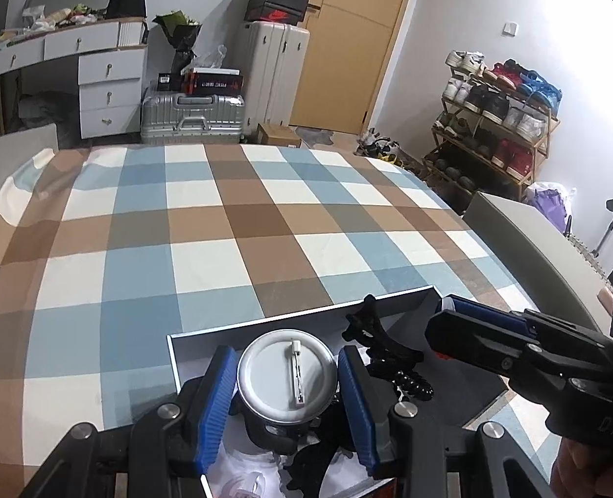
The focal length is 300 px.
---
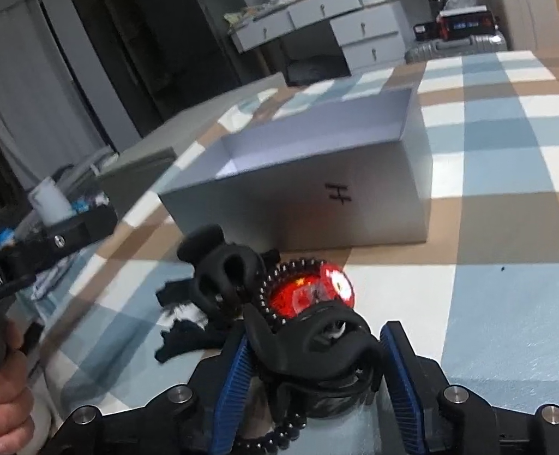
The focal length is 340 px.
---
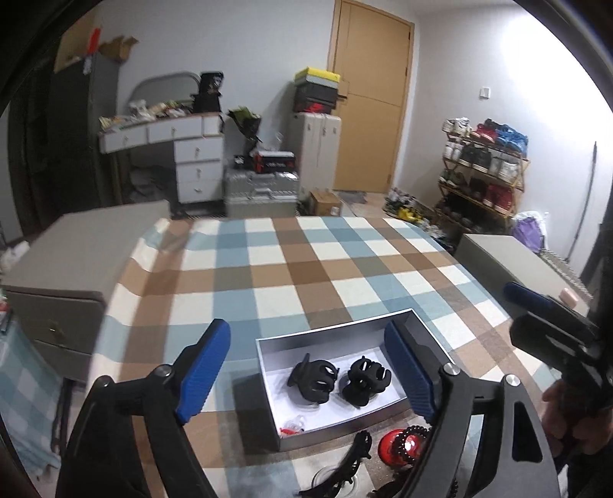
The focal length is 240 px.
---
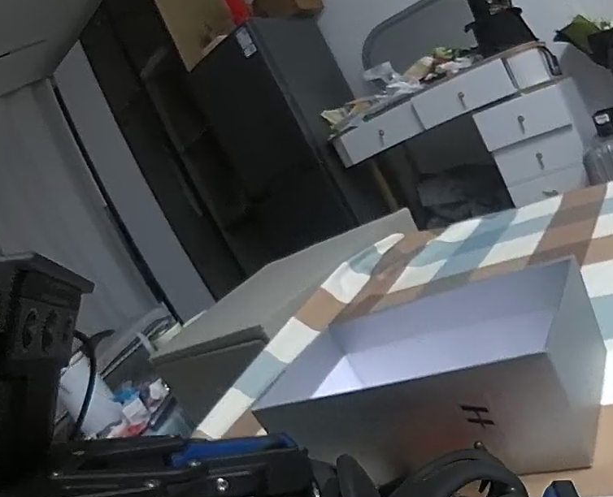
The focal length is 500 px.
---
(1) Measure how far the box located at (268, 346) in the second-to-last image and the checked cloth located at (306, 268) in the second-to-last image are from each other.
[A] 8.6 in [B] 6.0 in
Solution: [A] 8.6 in
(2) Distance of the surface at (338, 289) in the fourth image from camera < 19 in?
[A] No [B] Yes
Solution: [A] No
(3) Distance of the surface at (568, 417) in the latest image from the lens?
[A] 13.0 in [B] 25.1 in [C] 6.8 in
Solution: [C] 6.8 in
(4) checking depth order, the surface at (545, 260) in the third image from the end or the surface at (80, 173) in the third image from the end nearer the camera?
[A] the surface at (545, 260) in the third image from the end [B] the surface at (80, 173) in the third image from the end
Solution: [A] the surface at (545, 260) in the third image from the end
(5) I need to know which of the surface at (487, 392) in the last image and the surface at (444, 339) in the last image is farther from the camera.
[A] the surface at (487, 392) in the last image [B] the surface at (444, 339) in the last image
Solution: [B] the surface at (444, 339) in the last image
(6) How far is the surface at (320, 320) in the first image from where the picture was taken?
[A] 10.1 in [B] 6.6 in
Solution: [B] 6.6 in
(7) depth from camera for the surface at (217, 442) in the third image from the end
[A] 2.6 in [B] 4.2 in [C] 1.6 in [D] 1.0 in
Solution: [A] 2.6 in
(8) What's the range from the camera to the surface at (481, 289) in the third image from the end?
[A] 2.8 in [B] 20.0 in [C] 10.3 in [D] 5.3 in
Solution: [D] 5.3 in
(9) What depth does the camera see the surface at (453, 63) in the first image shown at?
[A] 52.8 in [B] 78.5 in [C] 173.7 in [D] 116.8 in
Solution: [A] 52.8 in
